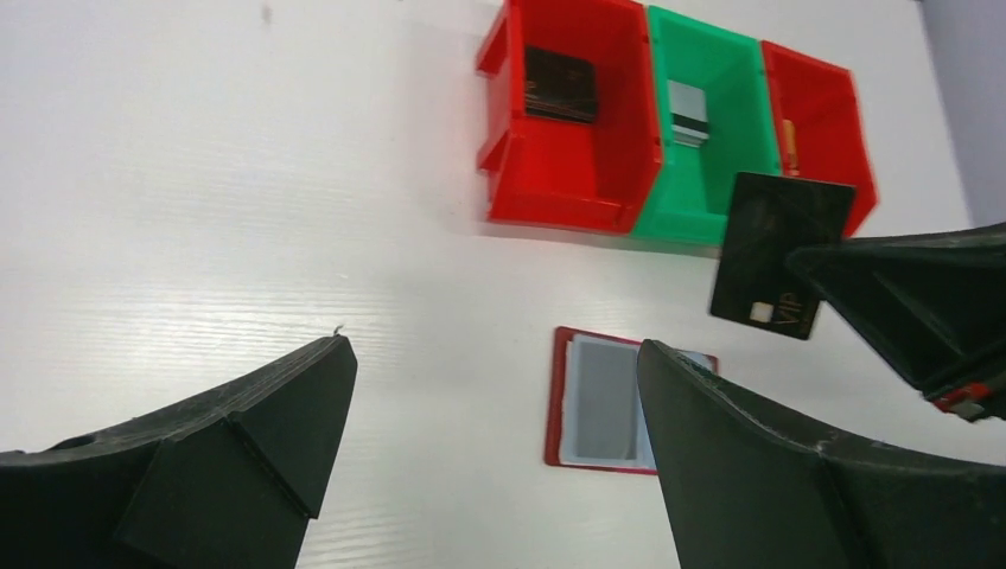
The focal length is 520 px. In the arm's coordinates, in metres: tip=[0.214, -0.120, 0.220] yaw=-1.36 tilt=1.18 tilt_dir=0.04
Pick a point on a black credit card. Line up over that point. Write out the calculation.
Black credit card: pixel (776, 254)
Spot straight below the gripper: (384, 390)
Error right in the image ≈ 0.167 m
Error up in the image ≈ 0.064 m
Image right, in the arm's axes = (cos(yaw), sin(yaw)) = (cos(-1.36), sin(-1.36)) = (0.209, -0.978)
Image up, in the arm's axes = (-sin(yaw), cos(yaw)) = (0.978, 0.209)
Move = error right × image right + error up × image up = 0.167 × (0.209, -0.978) + 0.064 × (0.978, 0.209) = (0.097, -0.150) m
New position = tip + move = (0.214, -0.120) + (0.097, -0.150) = (0.311, -0.270) m
Length of the move = √(0.097² + (-0.150)²) = 0.179 m
Already lined up (within 0.02 m)? 0.179 ≥ 0.02, so no
